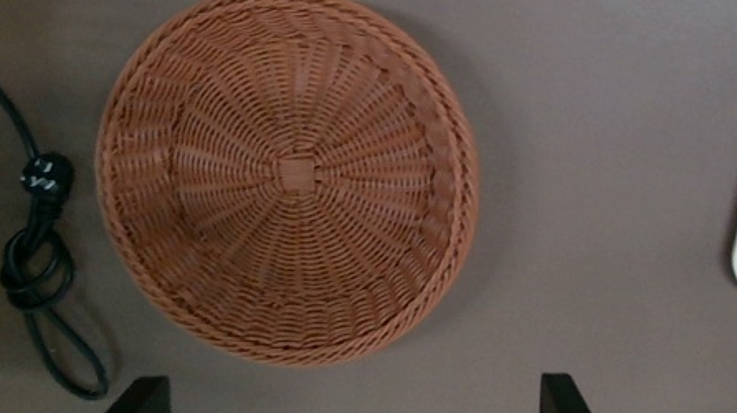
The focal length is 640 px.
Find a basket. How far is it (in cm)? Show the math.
Pixel: (288, 159)
Endpoints: (98, 177), (476, 177)
Size in the image = 476 − 98 = 378 px
Physical size ≈ 29.0 cm
Distance from the camera = focal length × physical size / size in the image = 640 × 29.0 / 378 = 49.1 cm
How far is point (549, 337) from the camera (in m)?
0.545
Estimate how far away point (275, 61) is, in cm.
51.2
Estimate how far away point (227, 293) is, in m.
0.531
